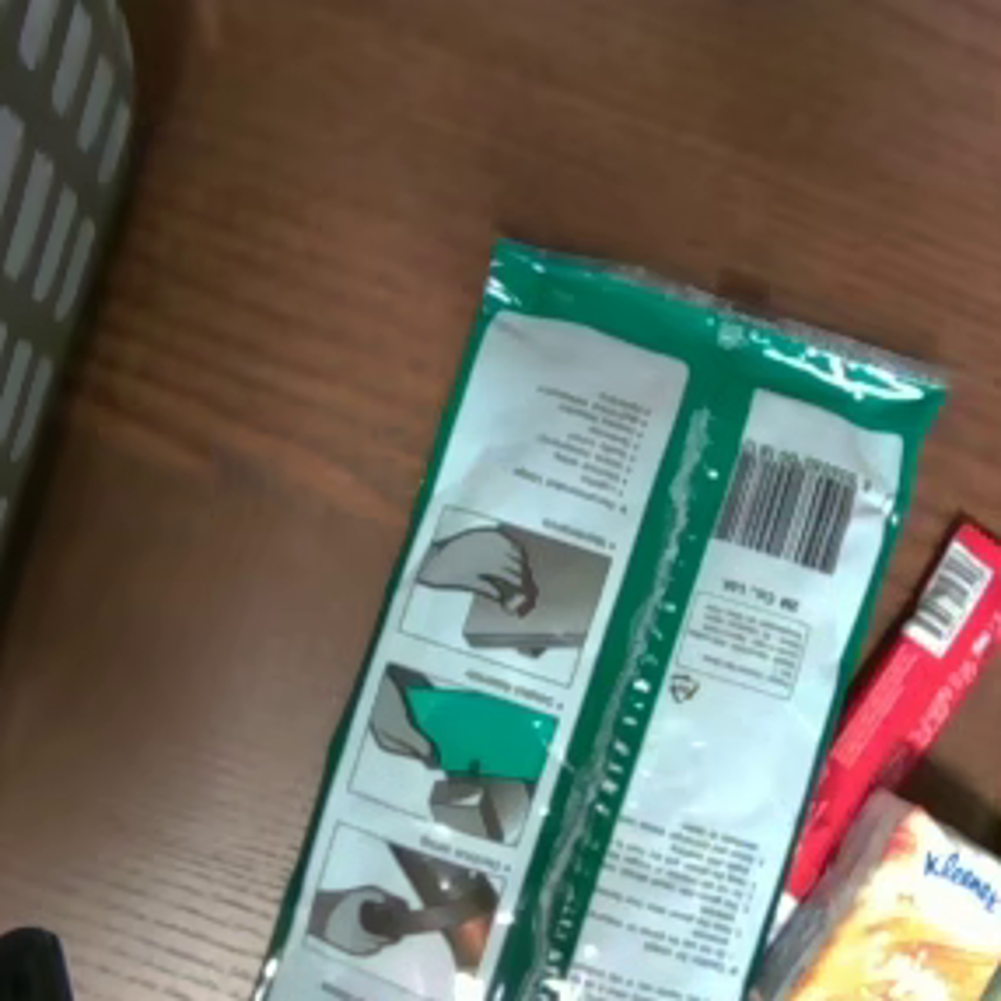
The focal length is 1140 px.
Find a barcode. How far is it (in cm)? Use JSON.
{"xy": [792, 502], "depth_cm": 32.8}
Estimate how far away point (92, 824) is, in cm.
33.0
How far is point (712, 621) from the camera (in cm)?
32.5
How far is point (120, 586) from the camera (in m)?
0.331
